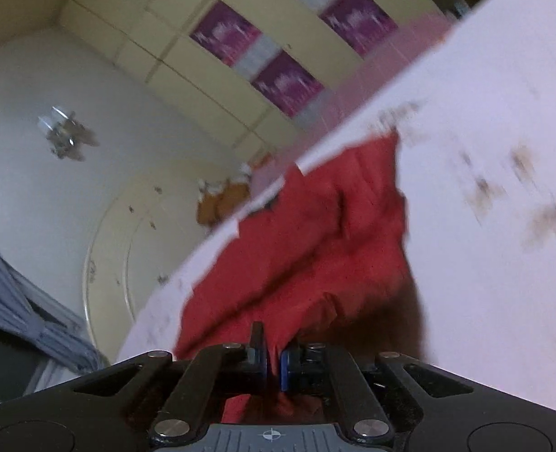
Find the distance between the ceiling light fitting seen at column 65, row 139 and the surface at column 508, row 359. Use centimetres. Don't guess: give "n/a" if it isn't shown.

218 centimeters

